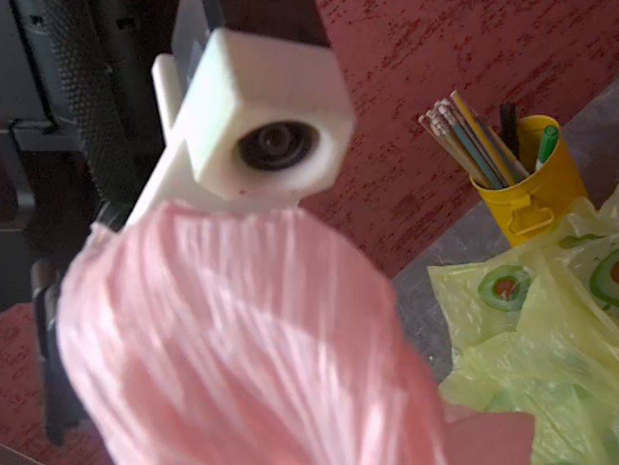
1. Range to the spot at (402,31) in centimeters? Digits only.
64.6
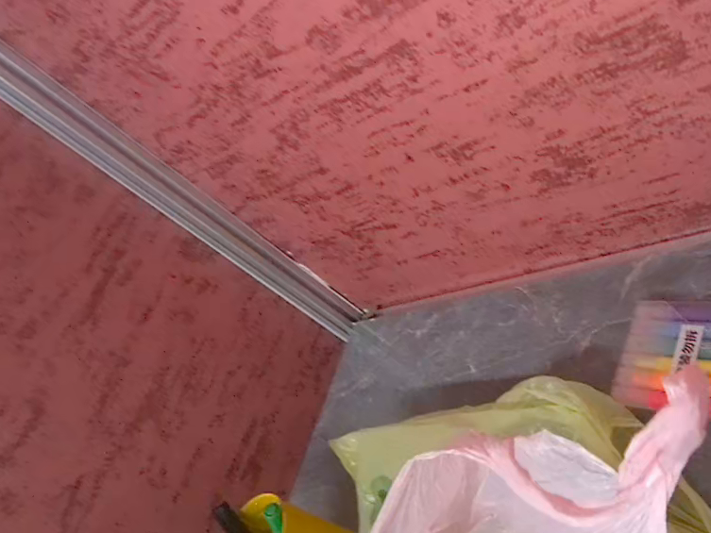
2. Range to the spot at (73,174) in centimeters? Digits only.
76.9
